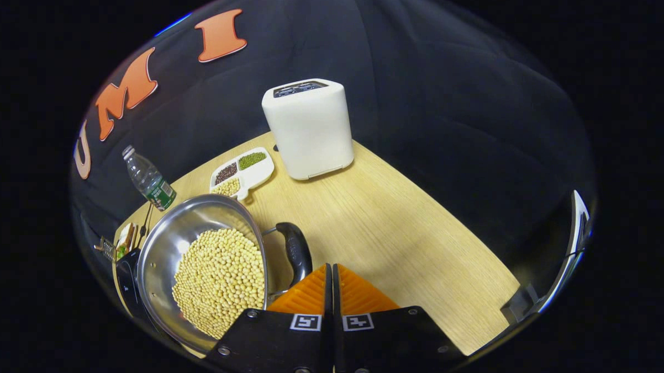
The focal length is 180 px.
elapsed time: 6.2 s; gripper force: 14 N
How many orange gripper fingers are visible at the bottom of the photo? There are two orange gripper fingers.
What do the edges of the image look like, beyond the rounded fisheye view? The corners and outer edges are completely black.
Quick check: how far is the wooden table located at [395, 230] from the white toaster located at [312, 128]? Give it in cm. Around 17.9 centimetres
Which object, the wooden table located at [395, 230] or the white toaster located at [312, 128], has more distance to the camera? The white toaster
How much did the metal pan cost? The photo can't show what the pan cost, so I can't tell.
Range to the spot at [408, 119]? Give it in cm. Around 54.1 centimetres
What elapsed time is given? The elapsed time given is 6.2 s.
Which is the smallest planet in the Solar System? Mercury
